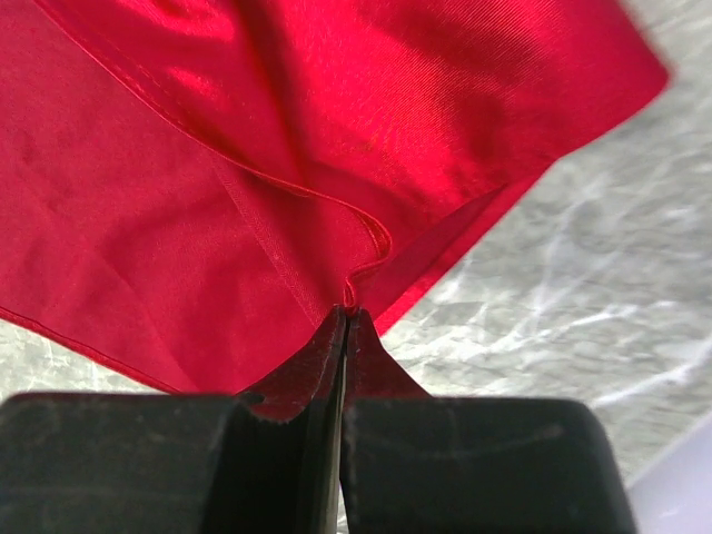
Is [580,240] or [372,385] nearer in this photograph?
[372,385]

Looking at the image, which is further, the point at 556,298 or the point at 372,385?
the point at 556,298

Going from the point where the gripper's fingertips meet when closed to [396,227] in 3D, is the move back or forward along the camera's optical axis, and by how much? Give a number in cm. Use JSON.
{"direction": "forward", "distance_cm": 2.3}

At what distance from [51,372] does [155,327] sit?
0.079m

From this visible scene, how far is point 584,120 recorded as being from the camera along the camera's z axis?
5.74 inches

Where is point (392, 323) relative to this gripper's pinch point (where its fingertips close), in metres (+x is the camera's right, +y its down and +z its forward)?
(0.018, 0.008, 0.052)

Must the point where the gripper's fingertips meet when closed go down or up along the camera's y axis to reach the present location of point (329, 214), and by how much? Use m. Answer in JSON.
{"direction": "up", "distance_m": 0.038}

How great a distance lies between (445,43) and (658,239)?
11.4 centimetres

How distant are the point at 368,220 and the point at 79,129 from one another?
4.51 inches

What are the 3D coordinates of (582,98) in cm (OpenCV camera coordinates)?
(7.1, -5.4, 14.2)

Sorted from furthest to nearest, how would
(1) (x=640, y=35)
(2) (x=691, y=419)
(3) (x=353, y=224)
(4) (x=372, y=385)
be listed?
(2) (x=691, y=419)
(3) (x=353, y=224)
(1) (x=640, y=35)
(4) (x=372, y=385)

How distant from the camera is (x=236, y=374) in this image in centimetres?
22.8

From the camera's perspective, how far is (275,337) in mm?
213

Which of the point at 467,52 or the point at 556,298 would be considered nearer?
the point at 467,52

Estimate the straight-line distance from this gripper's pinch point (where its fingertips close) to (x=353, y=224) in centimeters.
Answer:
4.2

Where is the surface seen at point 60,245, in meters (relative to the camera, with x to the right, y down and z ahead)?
(-0.135, -0.009, 0.192)

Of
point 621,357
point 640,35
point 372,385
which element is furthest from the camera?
point 621,357

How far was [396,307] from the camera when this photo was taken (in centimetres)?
19.5

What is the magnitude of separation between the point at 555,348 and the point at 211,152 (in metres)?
0.173

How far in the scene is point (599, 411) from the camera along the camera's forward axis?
0.227 meters

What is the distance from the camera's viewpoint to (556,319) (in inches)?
7.73

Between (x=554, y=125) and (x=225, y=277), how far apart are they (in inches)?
5.74

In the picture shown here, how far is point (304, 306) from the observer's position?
0.193 meters

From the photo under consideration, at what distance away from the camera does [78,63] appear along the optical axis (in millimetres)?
151

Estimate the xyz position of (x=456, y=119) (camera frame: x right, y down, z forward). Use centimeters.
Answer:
(3.1, -4.9, 14.9)

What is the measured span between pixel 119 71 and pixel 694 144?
7.91 inches

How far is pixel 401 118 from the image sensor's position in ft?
0.495
